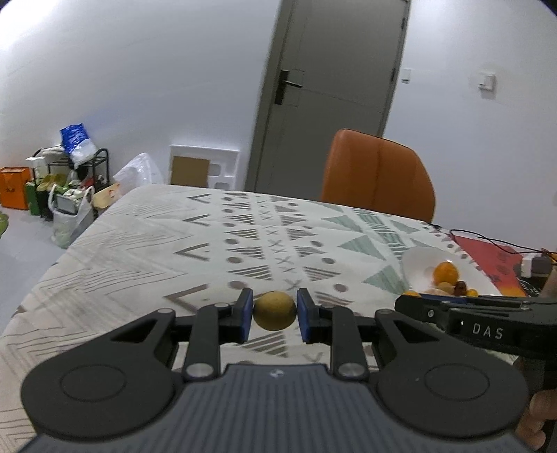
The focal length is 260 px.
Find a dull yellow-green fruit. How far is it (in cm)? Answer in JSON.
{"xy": [274, 310], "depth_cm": 12.7}
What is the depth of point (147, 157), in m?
1.431
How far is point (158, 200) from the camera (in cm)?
42.2
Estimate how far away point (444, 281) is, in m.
0.321
